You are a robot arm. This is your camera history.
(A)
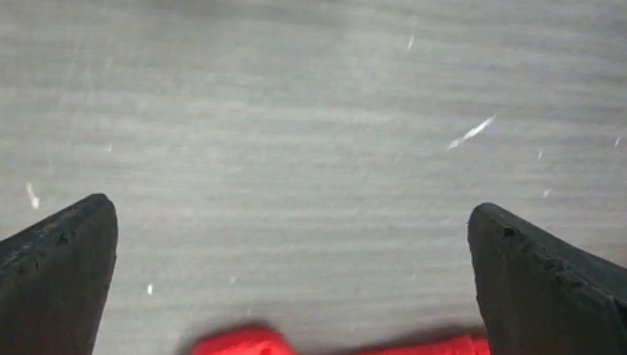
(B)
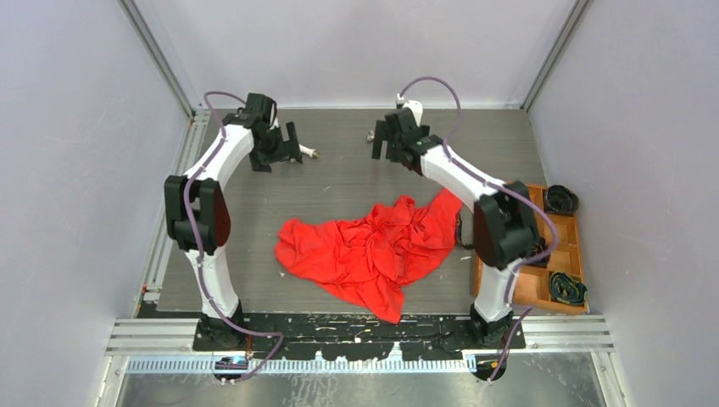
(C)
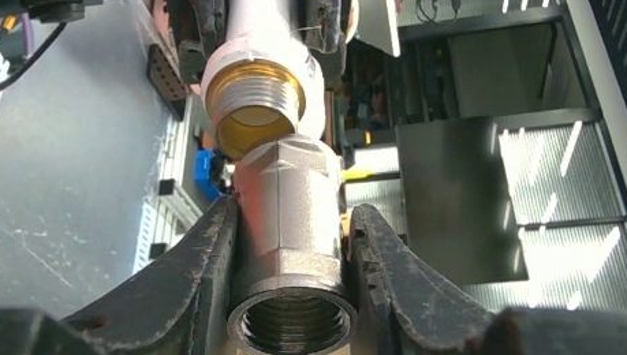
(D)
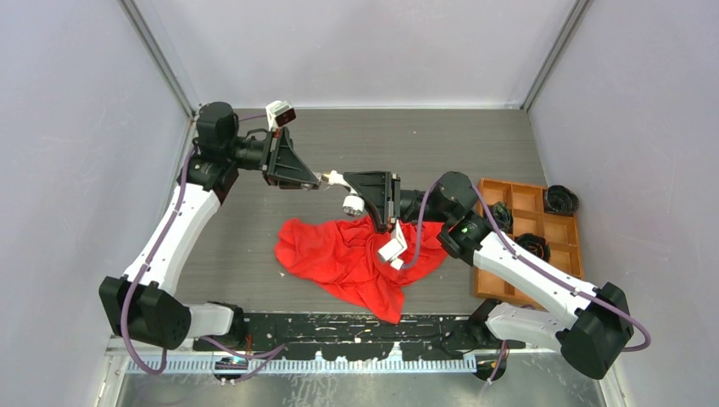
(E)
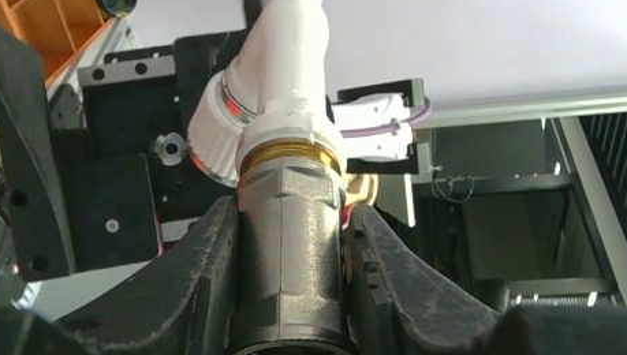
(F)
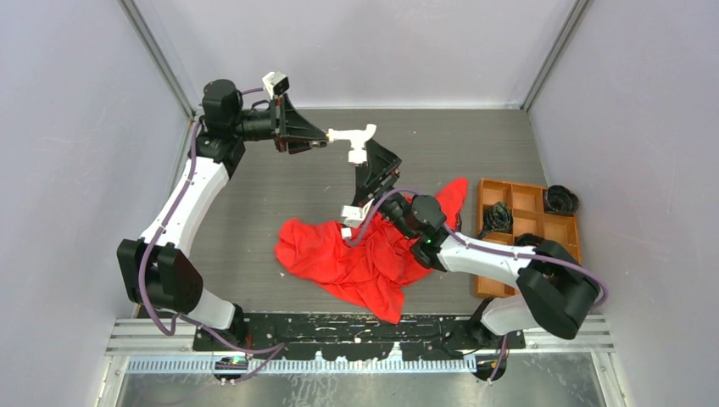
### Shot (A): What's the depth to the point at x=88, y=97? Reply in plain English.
Maybe 21.5 cm.

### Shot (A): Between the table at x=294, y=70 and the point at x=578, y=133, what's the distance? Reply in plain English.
I get 14.6 cm.

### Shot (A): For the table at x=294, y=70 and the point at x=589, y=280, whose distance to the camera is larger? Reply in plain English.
It's the table at x=294, y=70.

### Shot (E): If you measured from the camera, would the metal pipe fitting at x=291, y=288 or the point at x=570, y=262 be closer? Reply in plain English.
Should be the metal pipe fitting at x=291, y=288.

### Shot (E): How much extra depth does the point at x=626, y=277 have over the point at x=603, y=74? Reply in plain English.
The point at x=626, y=277 is 325.6 cm farther back.

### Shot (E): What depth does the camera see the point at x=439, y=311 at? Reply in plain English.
The camera is 7.9 cm from the point at x=439, y=311.

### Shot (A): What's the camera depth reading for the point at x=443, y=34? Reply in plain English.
I'd say 23.9 cm.

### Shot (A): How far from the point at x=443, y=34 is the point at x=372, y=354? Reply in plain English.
approx 17.1 cm

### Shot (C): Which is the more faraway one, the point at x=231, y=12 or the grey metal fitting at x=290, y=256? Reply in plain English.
The farther one is the point at x=231, y=12.

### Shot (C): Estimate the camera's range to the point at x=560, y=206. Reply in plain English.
Maybe 405.0 cm.

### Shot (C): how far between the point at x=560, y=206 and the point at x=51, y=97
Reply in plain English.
Around 391.4 cm.

